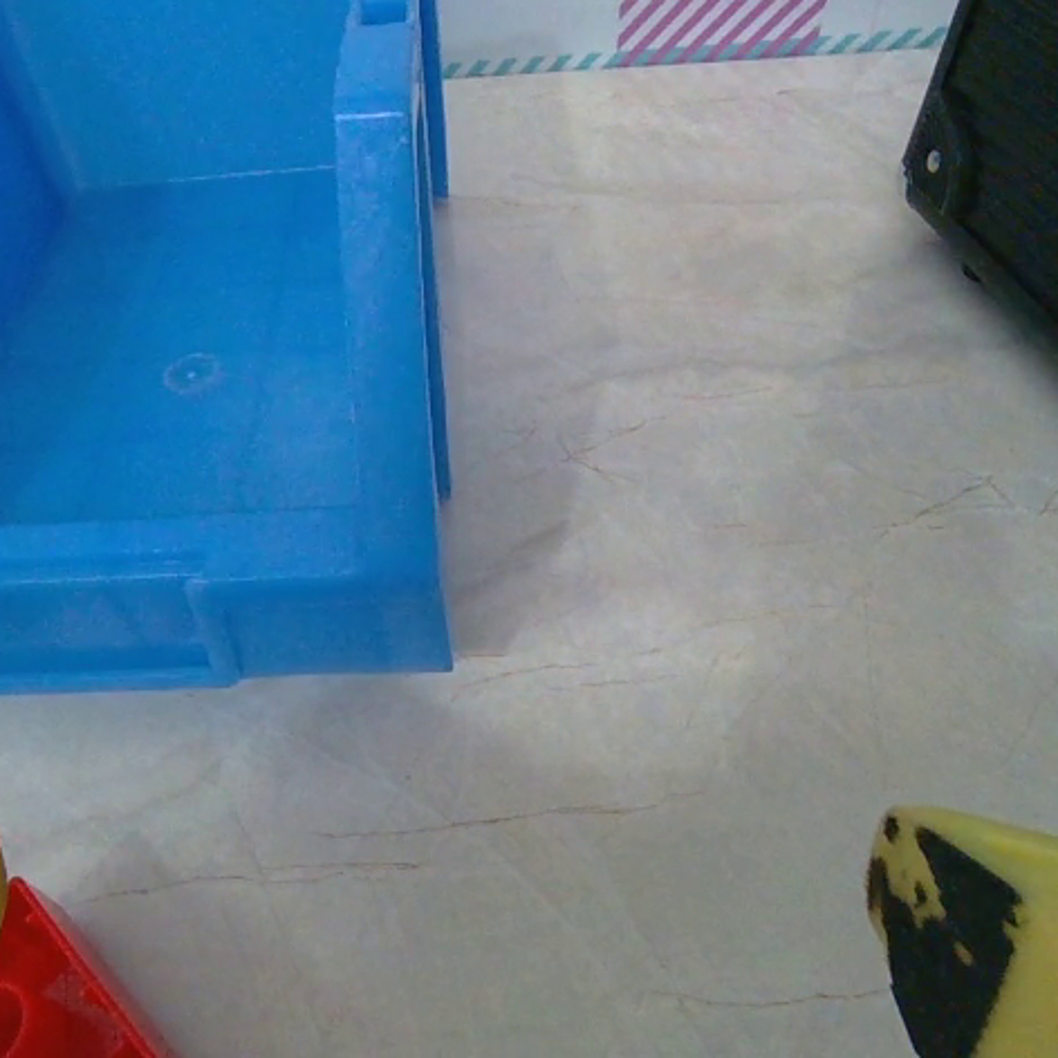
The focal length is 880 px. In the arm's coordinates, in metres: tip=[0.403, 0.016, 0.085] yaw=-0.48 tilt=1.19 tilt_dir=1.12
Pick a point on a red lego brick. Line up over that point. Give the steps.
Red lego brick: pixel (52, 1003)
Going straight down, the gripper lands at: (468, 1018)
Error right in the picture ≈ -0.071 m
Error up in the picture ≈ 0.002 m
Picture right, in the arm's axes = (cos(yaw), sin(yaw)) = (cos(-0.48), sin(-0.48)) = (0.887, -0.462)
Picture up, in the arm's axes = (-sin(yaw), cos(yaw)) = (0.462, 0.887)
Move = error right × picture right + error up × picture up = -0.071 × (0.887, -0.462) + 0.002 × (0.462, 0.887) = (-0.062, 0.035) m
Goal = tip + move = (0.403, 0.016) + (-0.062, 0.035) = (0.341, 0.051) m
Distance to move = √((-0.062)² + 0.035²) = 0.071 m
Already lined up (within 0.02 m)? 0.071 ≥ 0.02, so no
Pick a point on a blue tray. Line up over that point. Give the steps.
Blue tray: pixel (81, 364)
Going straight down, the gripper lands at: (468, 1018)
Error right in the picture ≈ -0.108 m
Error up in the picture ≈ 0.174 m
Picture right, in the arm's axes = (cos(yaw), sin(yaw)) = (cos(-0.48), sin(-0.48)) = (0.887, -0.462)
Picture up, in the arm's axes = (-sin(yaw), cos(yaw)) = (0.462, 0.887)
Move = error right × picture right + error up × picture up = -0.108 × (0.887, -0.462) + 0.174 × (0.462, 0.887) = (-0.015, 0.204) m
Goal = tip + move = (0.403, 0.016) + (-0.015, 0.204) = (0.388, 0.220) m
Distance to move = √((-0.015)² + 0.204²) = 0.205 m
Already lined up (within 0.02 m)? 0.205 ≥ 0.02, so no
